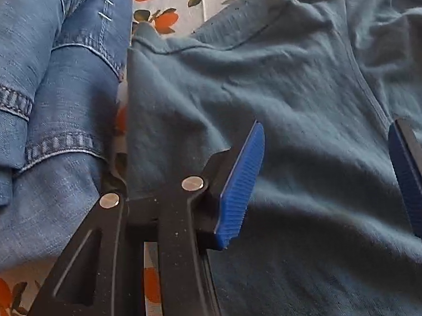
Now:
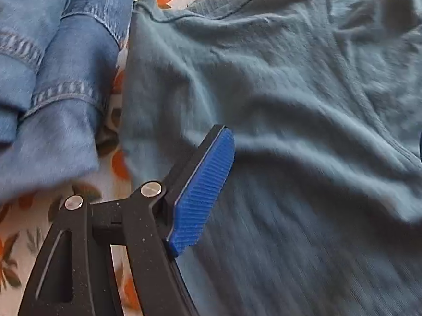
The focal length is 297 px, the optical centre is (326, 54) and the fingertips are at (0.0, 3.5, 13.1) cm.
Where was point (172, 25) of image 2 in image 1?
[177, 56]
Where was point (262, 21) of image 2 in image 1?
[281, 56]
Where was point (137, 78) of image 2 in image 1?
[141, 127]
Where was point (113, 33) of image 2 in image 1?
[111, 64]
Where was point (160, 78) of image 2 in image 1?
[166, 126]
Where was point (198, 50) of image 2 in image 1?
[207, 86]
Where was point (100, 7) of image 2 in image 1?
[95, 36]
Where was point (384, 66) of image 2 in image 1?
[419, 111]
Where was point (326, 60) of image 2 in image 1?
[357, 103]
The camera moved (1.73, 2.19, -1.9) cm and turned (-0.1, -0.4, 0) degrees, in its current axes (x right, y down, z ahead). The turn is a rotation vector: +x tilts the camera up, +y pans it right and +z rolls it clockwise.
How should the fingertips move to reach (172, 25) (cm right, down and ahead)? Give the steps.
Match in image 1: (177, 56)
Lens distortion: too large to triangulate
Depth ≈ 17.8 cm
Right of the camera ≈ -10.2 cm
Down from the camera ≈ -2.0 cm
Offset = (right, down, depth) - fingertips = (-10.2, -2.0, 17.8) - (0.0, 3.5, 13.1) = (-10.2, -5.5, 4.7) cm
Between the fingers? no
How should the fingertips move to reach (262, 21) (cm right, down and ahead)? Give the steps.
Match in image 1: (281, 56)
Lens distortion: small
Corrected for the turn = (281, 56) rotated by (0.1, 0.4, 0) degrees = (283, 55)
Parallax in y = 55 - 21 = 34 px
Pixels from centre = 55 - 54 = 1 px
Depth = (focal length · move down - pixels from centre · move ahead) / parallax = (297 · 2.19 - 1 · (-1.9)) / 34 = (650.43 - (-1.9)) / 34 = 652.33 / 34 = 19.2 cm
Right of the camera = (x - centre x) · depth / focal length = (262 - 326) · 19.2 / 297 = -4.1 cm
Down from the camera = (y - centre y) · depth / focal length = (21 - 54) · 19.2 / 297 = -2.1 cm
Offset = (right, down, depth) - fingertips = (-4.1, -2.1, 19.2) - (0.0, 3.5, 13.1) = (-4.1, -5.6, 6.1) cm
Between the fingers? no
